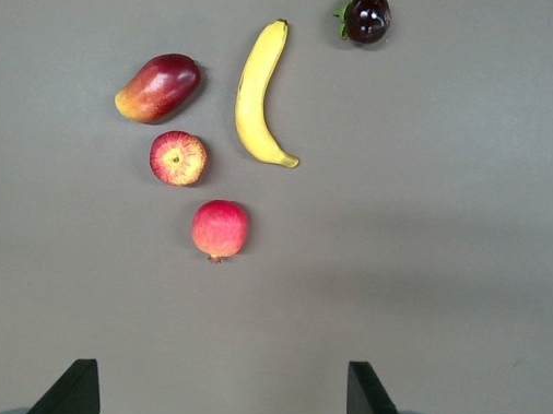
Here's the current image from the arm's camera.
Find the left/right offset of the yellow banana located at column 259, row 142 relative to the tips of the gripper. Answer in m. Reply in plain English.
Measured sideways from the fingers, the position of the yellow banana located at column 259, row 142 is 0.023 m right.
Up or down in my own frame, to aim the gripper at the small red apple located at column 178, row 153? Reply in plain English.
In the end effector's frame, pointing straight at the small red apple located at column 178, row 153 requires the gripper to move up.
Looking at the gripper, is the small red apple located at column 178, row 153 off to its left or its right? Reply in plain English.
For alignment with the small red apple located at column 178, row 153, the direction of travel is left.
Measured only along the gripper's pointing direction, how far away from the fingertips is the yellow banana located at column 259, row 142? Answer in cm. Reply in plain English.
For the fingertips to be even with the yellow banana located at column 259, row 142, the arm must advance 41.7 cm.
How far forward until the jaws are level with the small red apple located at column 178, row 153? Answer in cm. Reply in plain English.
Measured along the approach axis, the fingertips are short of the small red apple located at column 178, row 153 by 39.7 cm.
